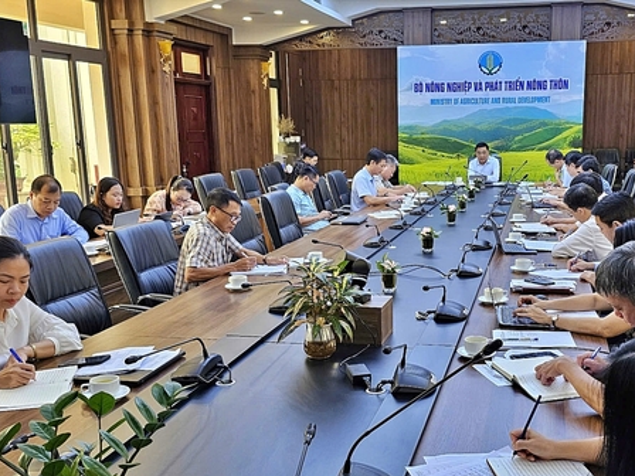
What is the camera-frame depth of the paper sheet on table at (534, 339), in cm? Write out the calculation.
Edges: (492, 338), (574, 340)
Real size across the line of sight ≈ 27.4 cm
Apparent size = sqrt((574 - 492)^2 + (340 - 338)^2) = 82 px
Focal length ≈ 750 px
Depth = focal length * real size / apparent size = 750 * 27.4 / 82 = 250.6 cm
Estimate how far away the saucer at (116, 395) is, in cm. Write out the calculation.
Edges: (80, 391), (130, 391)
Real size across the line of sight ≈ 13.7 cm
Apparent size = 130 - 80 = 50 px
Depth = focal length * real size / apparent size = 750 * 13.7 / 50 = 205.5 cm
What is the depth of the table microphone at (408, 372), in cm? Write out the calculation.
Edges: (404, 343), (415, 396)
Real size across the line of sight ≈ 14.6 cm
Apparent size = sqrt((415 - 404)^2 + (396 - 343)^2) = 54 px
Depth = focal length * real size / apparent size = 750 * 14.6 / 54 = 202.8 cm
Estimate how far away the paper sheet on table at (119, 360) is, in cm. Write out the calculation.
Edges: (78, 368), (174, 358)
Real size across the line of sight ≈ 29.7 cm
Apparent size = sqrt((174 - 78)^2 + (368 - 358)^2) = 97 px
Depth = focal length * real size / apparent size = 750 * 29.7 / 97 = 229.6 cm
